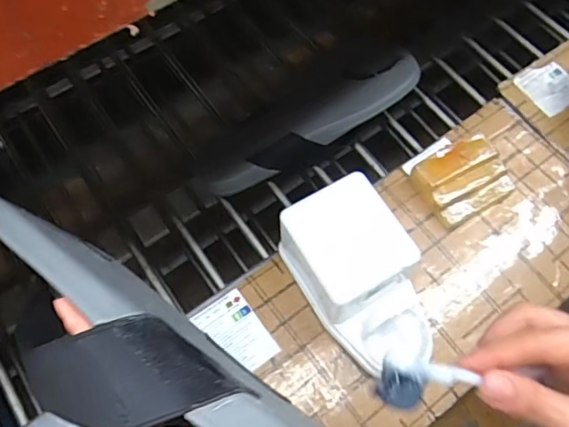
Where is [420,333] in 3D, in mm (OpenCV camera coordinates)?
(139, 123, 522)

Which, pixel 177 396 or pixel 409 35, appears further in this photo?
pixel 409 35

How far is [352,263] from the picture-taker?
1.559 ft

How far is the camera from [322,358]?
1.765 feet

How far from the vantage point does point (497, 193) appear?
59.9 centimetres

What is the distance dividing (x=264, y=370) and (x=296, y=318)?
64mm

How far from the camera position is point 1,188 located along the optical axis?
1.192 m

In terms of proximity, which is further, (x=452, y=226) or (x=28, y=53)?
(x=452, y=226)

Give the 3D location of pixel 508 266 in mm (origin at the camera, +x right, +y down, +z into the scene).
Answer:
(253, 60, 574)

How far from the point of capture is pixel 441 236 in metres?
0.588

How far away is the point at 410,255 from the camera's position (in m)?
0.472

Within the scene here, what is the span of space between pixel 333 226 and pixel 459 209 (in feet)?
0.604

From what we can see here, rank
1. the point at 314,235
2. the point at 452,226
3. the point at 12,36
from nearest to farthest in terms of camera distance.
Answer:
the point at 12,36 → the point at 314,235 → the point at 452,226

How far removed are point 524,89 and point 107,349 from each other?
64.7 cm

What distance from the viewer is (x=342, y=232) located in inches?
19.33

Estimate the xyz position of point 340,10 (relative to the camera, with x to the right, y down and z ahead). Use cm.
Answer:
(13.2, -47.3, 119.3)

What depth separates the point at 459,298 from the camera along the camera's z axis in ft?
1.834

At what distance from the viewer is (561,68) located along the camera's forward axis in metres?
0.700

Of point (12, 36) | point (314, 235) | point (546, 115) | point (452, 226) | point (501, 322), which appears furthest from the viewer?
point (546, 115)

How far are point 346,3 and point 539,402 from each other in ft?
3.612

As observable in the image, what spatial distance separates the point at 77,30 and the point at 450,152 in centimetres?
45.8

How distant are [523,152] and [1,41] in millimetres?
585

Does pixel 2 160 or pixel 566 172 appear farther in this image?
pixel 2 160
